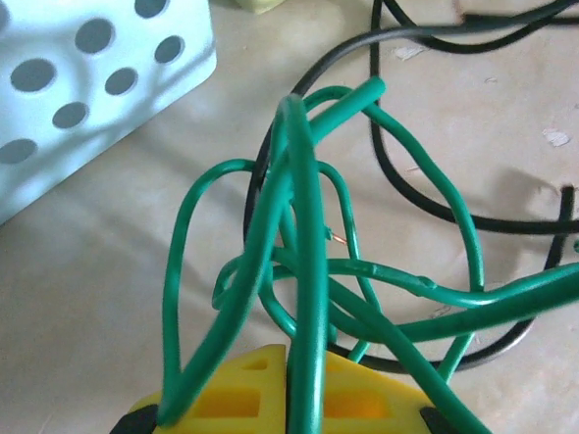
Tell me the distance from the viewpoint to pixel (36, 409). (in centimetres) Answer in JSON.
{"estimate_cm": 9.3}
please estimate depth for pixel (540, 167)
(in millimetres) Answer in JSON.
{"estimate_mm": 118}
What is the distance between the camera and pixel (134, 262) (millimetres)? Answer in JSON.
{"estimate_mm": 106}
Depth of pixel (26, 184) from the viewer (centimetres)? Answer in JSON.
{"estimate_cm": 9.9}
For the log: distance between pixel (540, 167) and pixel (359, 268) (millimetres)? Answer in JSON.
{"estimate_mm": 72}
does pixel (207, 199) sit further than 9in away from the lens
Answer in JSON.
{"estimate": false}
